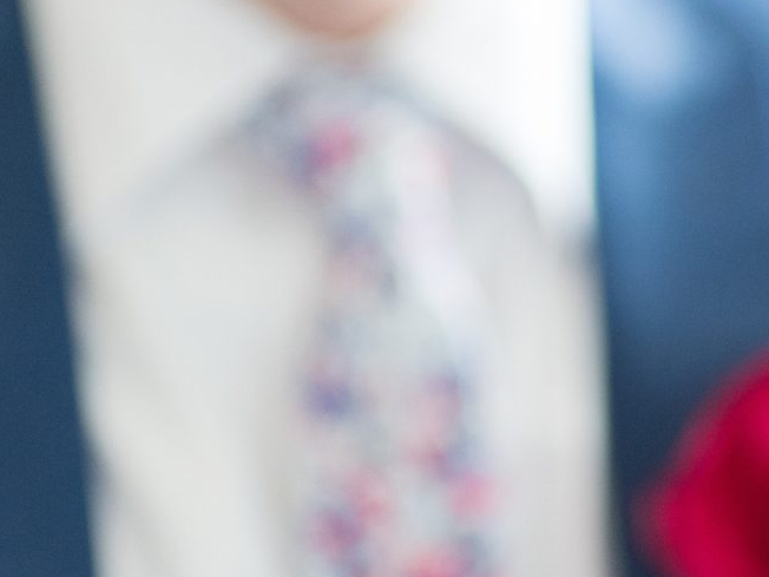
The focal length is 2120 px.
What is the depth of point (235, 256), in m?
0.492
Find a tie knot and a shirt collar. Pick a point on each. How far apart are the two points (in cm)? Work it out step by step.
Tie knot: at (344, 129), depth ≈ 48.7 cm
Shirt collar: at (228, 47), depth ≈ 48.5 cm
Difference in the image plane ≈ 3.2 cm
Depth difference = 48.7 - 48.5 = 0.2 cm
Distance = √(difference in the image plane² + depth difference²) = √(3.2² + 0.2²) = 3.2 cm
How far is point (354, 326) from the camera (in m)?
0.472
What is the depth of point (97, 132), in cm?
48.7
